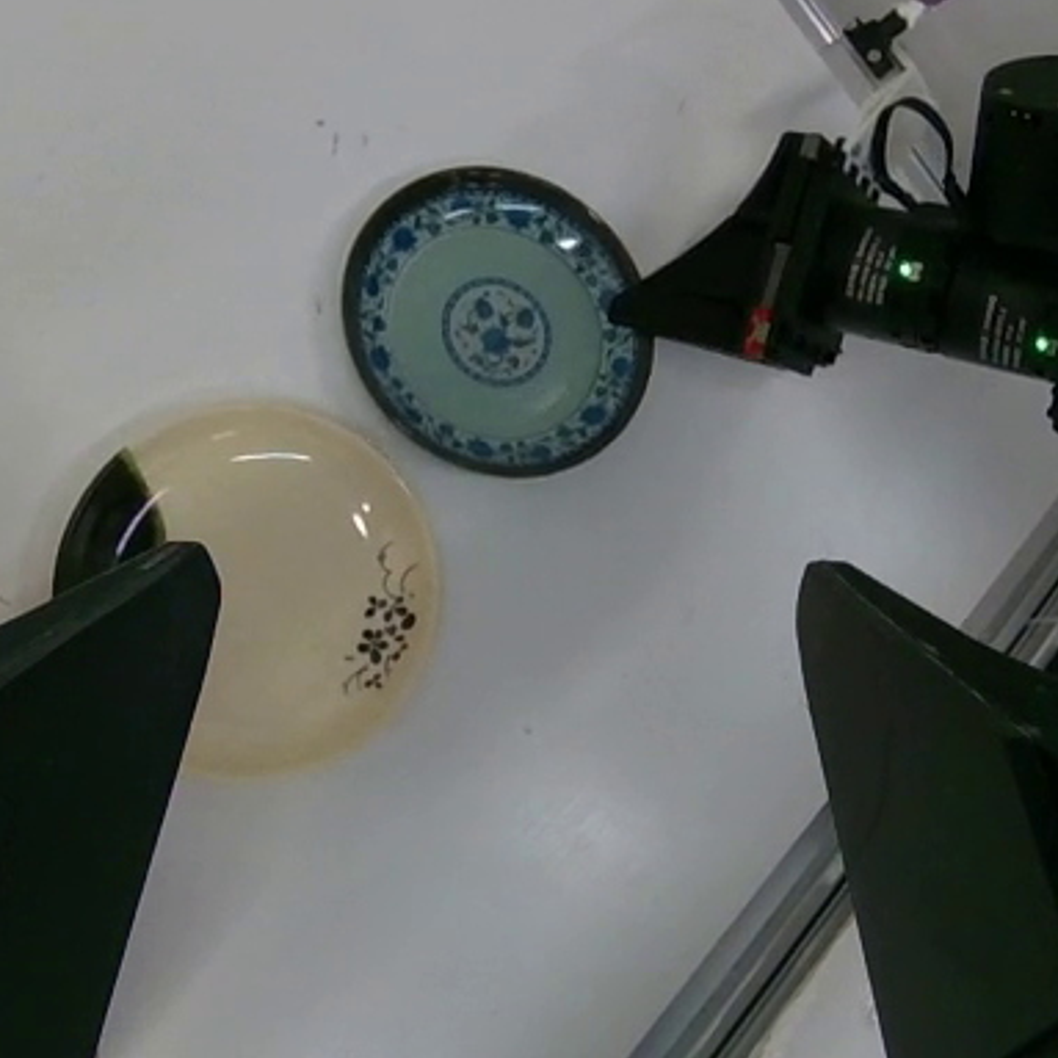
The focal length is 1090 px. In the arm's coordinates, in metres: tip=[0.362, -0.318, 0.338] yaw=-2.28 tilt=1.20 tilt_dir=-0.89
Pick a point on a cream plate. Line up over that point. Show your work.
Cream plate: pixel (313, 531)
Going straight down, the gripper lands at: (200, 694)
Error right in the picture: about 0.040 m
Error up in the picture: about 0.069 m
Picture right, in the arm's axes = (cos(yaw), sin(yaw)) = (cos(-2.28), sin(-2.28)) = (-0.651, -0.759)
Picture up, in the arm's axes = (-sin(yaw), cos(yaw)) = (0.759, -0.651)
Move = error right * picture right + error up * picture up = 0.040 * (-0.651, -0.759) + 0.069 * (0.759, -0.651) = (0.026, -0.075) m
Target = tip + move = (0.362, -0.318) + (0.026, -0.075) = (0.388, -0.393) m
Distance to move = sqrt(0.026^2 + (-0.075)^2) = 0.079 m
Lined up before moving (within 0.02 m)? 0.079 >= 0.02, so no
